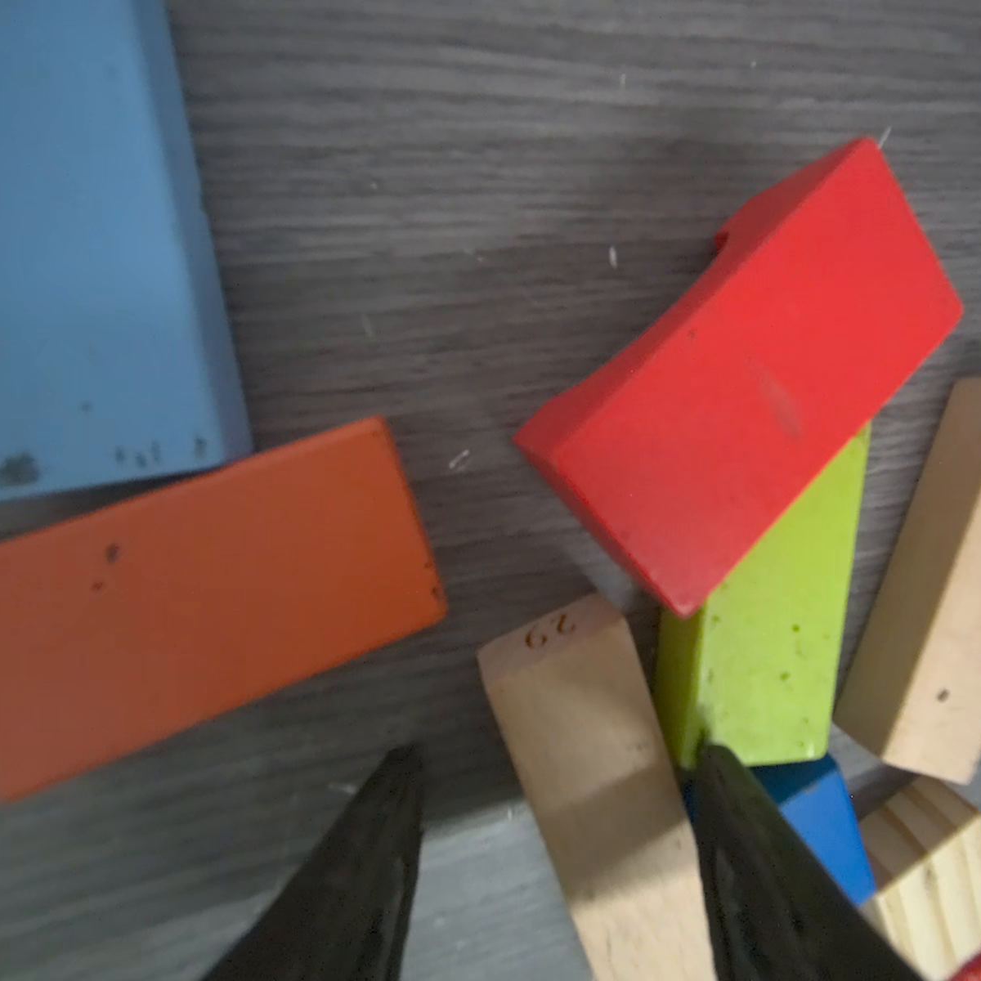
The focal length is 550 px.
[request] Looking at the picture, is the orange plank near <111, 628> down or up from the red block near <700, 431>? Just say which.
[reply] Down
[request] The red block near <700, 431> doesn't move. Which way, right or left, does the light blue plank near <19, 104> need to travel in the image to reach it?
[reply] Right
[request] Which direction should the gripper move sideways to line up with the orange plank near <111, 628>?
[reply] Left
